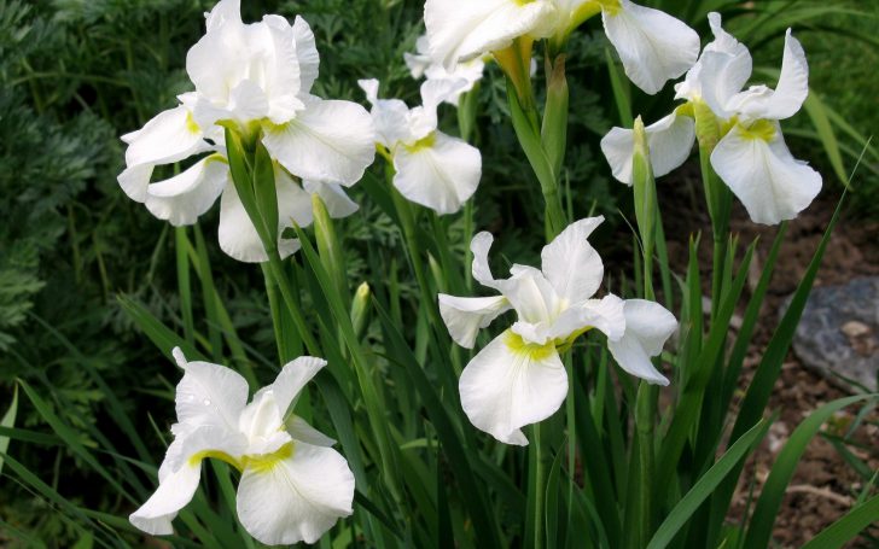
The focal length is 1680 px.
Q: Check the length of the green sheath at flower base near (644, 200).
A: approx. 7.2 cm
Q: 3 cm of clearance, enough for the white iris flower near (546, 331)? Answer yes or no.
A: no
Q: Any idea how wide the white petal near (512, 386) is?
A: approx. 4.0 cm
